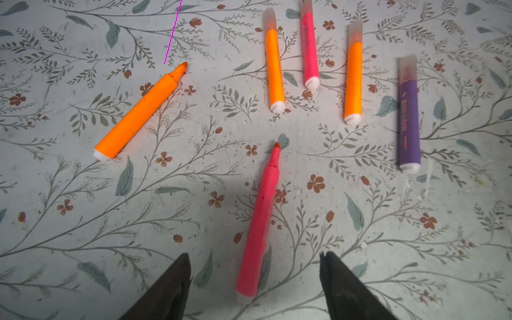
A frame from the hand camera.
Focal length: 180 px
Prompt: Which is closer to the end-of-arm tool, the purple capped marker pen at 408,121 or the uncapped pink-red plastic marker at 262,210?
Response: The uncapped pink-red plastic marker.

